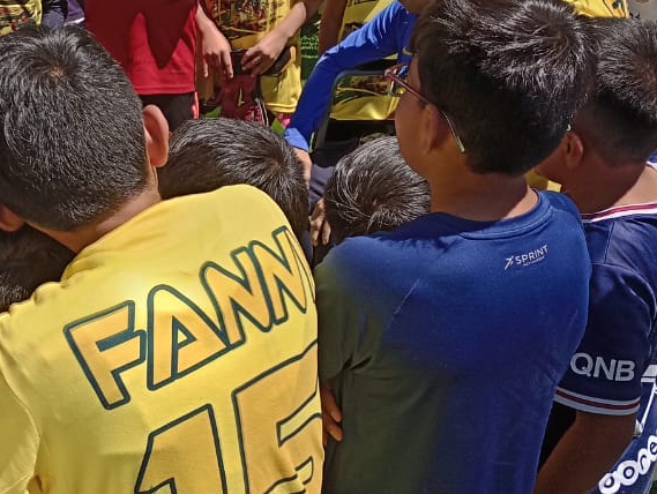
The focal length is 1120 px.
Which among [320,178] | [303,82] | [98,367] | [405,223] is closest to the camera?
[98,367]

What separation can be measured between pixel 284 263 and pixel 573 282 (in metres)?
0.51

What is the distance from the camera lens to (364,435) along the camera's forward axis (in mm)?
1817

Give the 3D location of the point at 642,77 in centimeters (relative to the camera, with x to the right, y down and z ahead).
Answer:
(56, -31, 210)

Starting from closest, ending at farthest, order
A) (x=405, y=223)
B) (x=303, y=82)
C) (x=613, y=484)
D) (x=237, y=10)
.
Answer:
(x=405, y=223) → (x=613, y=484) → (x=237, y=10) → (x=303, y=82)

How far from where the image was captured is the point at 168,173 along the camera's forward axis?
201 cm

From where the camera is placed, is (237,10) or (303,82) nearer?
(237,10)

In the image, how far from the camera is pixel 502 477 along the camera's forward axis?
188 centimetres

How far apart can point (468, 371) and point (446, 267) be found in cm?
17

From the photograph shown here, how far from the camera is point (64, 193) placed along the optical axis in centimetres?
145

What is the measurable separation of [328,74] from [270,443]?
1927mm

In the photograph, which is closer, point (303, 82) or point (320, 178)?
point (320, 178)

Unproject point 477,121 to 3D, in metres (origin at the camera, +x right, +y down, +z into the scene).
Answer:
(0.23, -0.19, 1.76)

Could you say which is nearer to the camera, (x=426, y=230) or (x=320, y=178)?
(x=426, y=230)

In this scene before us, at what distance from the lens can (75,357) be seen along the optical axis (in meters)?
1.32

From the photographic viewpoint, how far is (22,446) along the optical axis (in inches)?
52.5

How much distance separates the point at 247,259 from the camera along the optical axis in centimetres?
151

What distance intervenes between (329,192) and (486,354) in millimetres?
476

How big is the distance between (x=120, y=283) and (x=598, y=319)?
0.99 metres

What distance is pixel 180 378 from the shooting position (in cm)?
139

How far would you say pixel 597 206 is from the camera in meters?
2.17

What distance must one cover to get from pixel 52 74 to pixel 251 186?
1.22ft

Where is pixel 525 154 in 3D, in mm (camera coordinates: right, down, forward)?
(304, -146, 1789)
